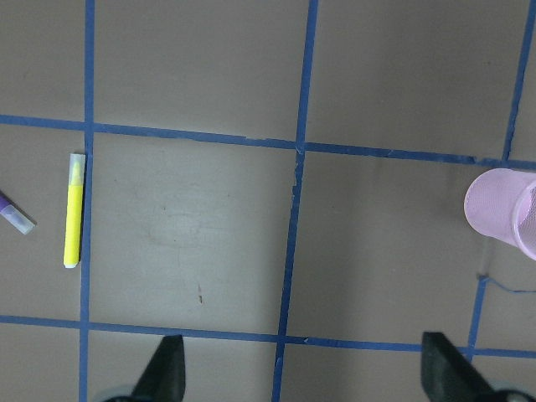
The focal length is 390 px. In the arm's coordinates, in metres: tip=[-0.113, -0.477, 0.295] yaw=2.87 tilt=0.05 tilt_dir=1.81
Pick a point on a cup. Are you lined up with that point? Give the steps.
Cup: at (502, 211)
Going straight down, the gripper lands at: (274, 211)
Error right in the image ≈ 0.225 m
Error up in the image ≈ 0.013 m
Image right, in the arm's axes = (cos(yaw), sin(yaw)) = (cos(2.87), sin(2.87)) = (-0.963, 0.268)
Image up, in the arm's axes = (-sin(yaw), cos(yaw)) = (-0.268, -0.963)
Move = error right × image right + error up × image up = 0.225 × (-0.963, 0.268) + 0.013 × (-0.268, -0.963) = (-0.220, 0.048) m
New position = tip + move = (-0.113, -0.477) + (-0.220, 0.048) = (-0.333, -0.429) m
Distance to move = √((-0.220)² + 0.048²) = 0.225 m
Lined up (within 0.02 m)? 0.225 ≥ 0.02, so no
